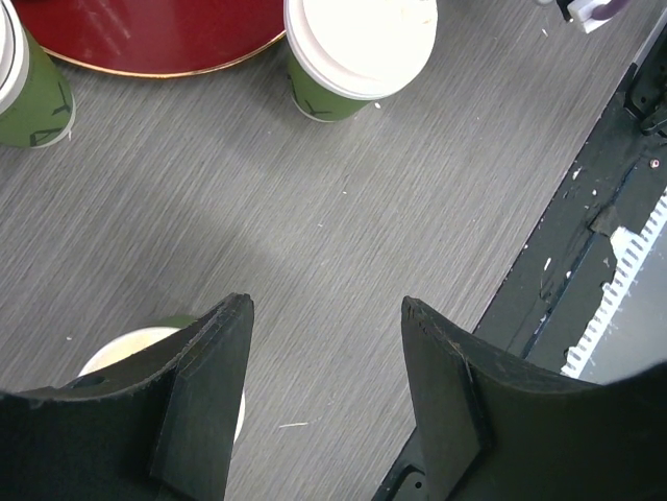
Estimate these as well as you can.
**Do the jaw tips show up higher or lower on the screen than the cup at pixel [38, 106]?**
Lower.

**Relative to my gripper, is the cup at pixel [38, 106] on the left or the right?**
Left.

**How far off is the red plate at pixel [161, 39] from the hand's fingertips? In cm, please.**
26.8 centimetres.

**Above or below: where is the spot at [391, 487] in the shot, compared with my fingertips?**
Below.

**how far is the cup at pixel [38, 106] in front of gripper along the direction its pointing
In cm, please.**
13.5 centimetres.

